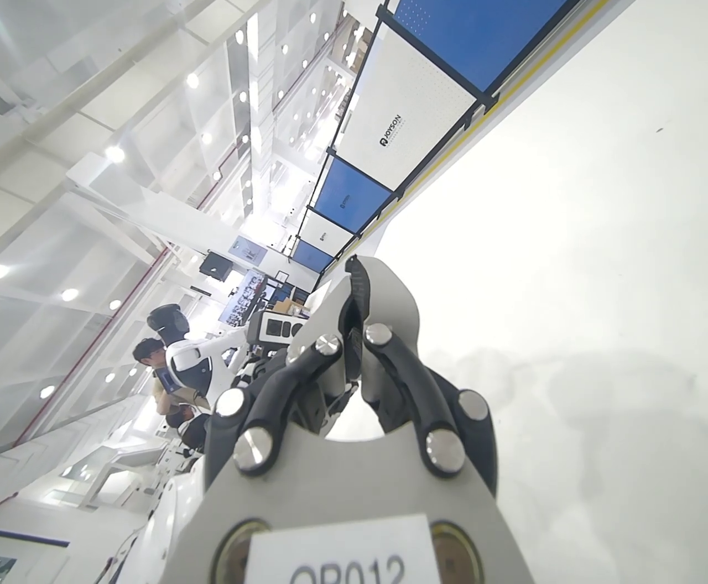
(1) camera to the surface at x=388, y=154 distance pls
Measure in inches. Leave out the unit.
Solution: 108.9
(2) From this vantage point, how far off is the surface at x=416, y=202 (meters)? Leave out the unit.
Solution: 0.598
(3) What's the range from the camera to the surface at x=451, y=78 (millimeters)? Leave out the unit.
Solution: 1993
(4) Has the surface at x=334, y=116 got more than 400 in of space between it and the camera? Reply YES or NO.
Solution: NO
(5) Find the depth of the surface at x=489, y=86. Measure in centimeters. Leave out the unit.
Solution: 196.9
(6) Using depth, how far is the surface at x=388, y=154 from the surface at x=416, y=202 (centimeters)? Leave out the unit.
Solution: 248.6
